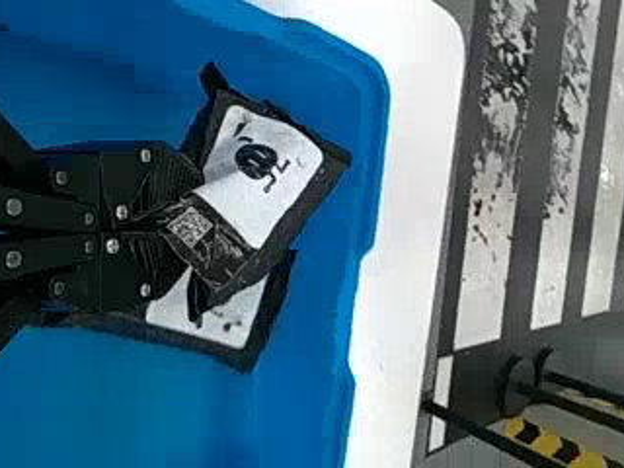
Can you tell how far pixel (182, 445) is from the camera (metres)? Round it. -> 0.29 metres
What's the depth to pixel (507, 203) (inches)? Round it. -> 78 inches
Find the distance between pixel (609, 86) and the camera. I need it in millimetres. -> 2599 millimetres
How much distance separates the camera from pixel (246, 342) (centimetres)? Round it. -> 27 centimetres
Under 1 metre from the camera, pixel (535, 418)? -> no
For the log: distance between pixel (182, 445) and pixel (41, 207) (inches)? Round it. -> 9 inches
